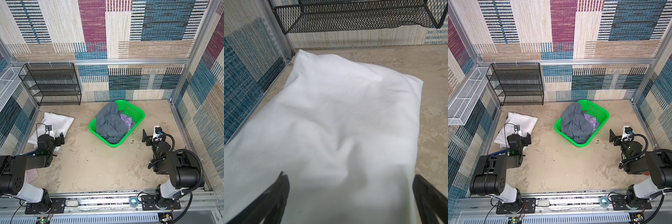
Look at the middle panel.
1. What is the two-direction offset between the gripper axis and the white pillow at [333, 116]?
The move is 19mm to the left and 11mm up.
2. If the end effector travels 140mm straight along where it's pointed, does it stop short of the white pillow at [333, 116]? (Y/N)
N
